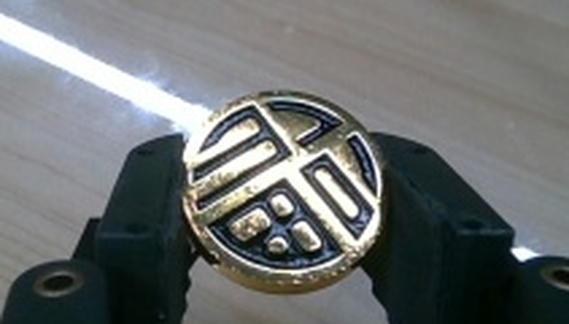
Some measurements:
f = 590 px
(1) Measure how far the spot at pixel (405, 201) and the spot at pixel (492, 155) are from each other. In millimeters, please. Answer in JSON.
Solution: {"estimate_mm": 91}
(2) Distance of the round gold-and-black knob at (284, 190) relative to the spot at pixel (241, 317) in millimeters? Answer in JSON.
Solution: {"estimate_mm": 62}
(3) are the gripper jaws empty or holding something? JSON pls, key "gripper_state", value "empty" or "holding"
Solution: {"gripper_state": "holding"}
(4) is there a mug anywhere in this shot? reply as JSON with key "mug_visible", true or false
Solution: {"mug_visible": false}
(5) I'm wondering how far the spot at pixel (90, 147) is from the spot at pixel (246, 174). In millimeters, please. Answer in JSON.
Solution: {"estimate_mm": 83}
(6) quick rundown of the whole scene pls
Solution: Two black gripper jaws have a round gold piece with a black-outlined raised pattern between them. Behind it is a light wood-grain surface with a bright white strip running diagonally across.
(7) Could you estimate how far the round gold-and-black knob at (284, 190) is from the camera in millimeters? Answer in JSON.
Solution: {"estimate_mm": 90}
